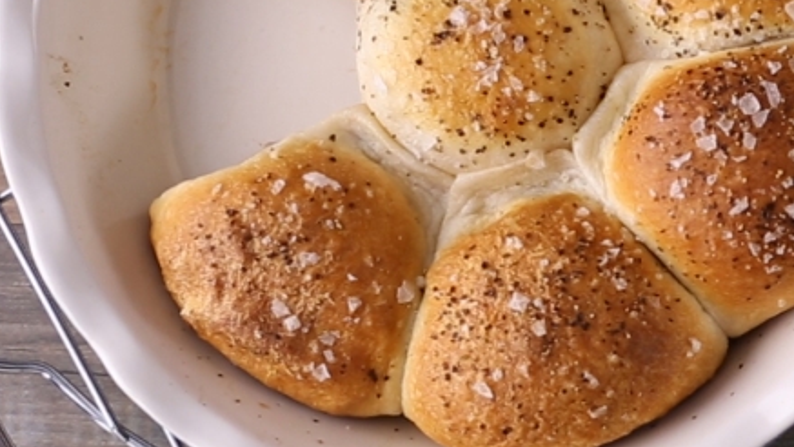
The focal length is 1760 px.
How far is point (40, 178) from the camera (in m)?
0.454
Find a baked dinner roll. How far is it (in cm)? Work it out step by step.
Pixel: (549, 324)
Edge pixels: (440, 255), (676, 404)
Apparent size = sqrt((676 - 440)^2 + (404 - 255)^2) = 279 px
Physical size ≈ 7.0 cm
Distance from the camera = focal length * physical size / apparent size = 1760 * 7.0 / 279 = 44.2 cm
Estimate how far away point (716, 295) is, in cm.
44.9
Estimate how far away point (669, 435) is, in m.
0.452
